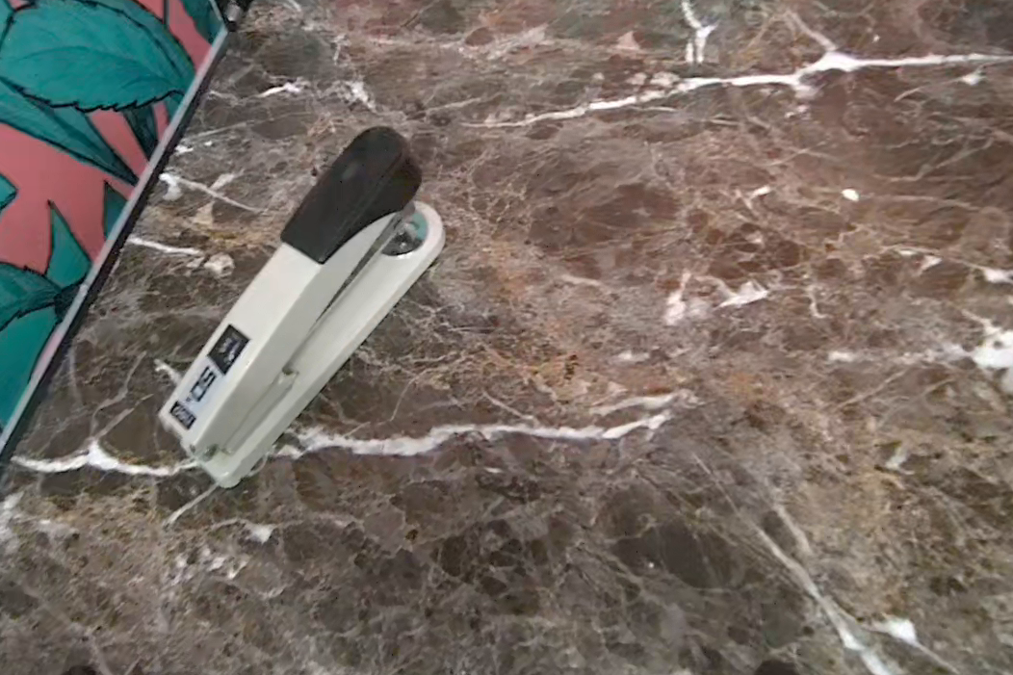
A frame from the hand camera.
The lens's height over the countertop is 0.244 m.
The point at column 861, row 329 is 0.000 m above the countertop.
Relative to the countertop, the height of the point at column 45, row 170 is 0.018 m.
